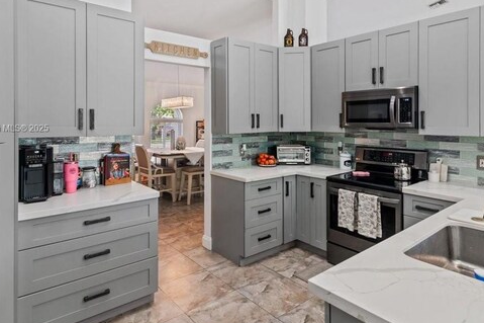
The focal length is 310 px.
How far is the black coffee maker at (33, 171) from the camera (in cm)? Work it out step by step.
Edge pixels: (32, 145), (33, 202)
Actual size ≈ 39.9 cm
Size in the image = √((33 − 32)² + (202 − 145)²) = 57 px
Depth = focal length × actual size ÷ size in the image = 310 × 39.9 ÷ 57 = 217.0 cm
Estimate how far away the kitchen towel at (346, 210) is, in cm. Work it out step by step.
Edge pixels: (347, 189), (347, 229)
Actual size ≈ 38.1 cm
Size in the image = 229 − 189 = 40 px
Depth = focal length × actual size ÷ size in the image = 310 × 38.1 ÷ 40 = 295.3 cm
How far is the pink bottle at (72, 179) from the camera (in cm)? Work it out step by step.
Edge pixels: (71, 161), (71, 193)
Actual size ≈ 25.2 cm
Size in the image = 193 − 161 = 32 px
Depth = focal length × actual size ÷ size in the image = 310 × 25.2 ÷ 32 = 244.1 cm
